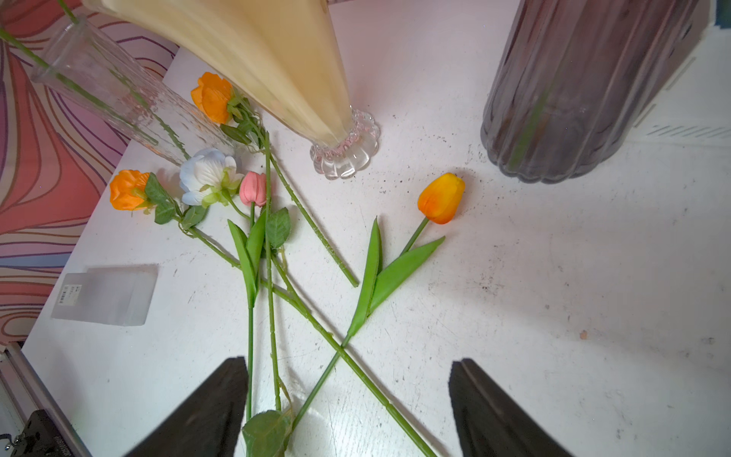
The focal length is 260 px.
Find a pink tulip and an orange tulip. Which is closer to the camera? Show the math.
Pink tulip: at (253, 189), depth ≈ 32.9 cm
Orange tulip: at (442, 198), depth ≈ 23.3 cm
Compare the depths: 23.3 < 32.9
Answer: orange tulip
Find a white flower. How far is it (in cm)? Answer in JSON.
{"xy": [208, 174], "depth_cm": 33.5}
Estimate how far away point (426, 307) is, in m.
0.236
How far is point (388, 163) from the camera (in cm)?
29.8
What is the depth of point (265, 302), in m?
0.305
